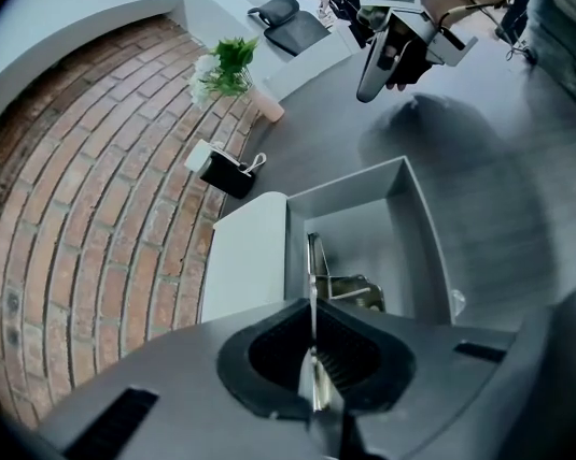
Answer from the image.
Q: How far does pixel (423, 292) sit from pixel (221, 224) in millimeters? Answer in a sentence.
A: The distance from pixel (221, 224) to pixel (423, 292) is 259 millimeters.
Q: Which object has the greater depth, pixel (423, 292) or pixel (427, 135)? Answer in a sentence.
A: Seen from the camera, of pixel (423, 292) and pixel (427, 135) the further one is pixel (427, 135).
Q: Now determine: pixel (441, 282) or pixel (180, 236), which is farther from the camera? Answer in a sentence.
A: Depth comparison of pixel (441, 282) and pixel (180, 236): the farther is pixel (180, 236).
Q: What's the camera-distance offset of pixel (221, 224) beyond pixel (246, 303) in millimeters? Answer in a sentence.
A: Seen from the camera, pixel (221, 224) lies further off than pixel (246, 303) by about 79 millimeters.
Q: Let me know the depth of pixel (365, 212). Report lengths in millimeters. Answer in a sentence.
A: From the lens, pixel (365, 212) is about 171 millimeters away.
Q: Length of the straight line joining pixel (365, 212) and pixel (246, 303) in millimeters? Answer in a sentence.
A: The distance separating pixel (365, 212) and pixel (246, 303) is roughly 162 millimeters.
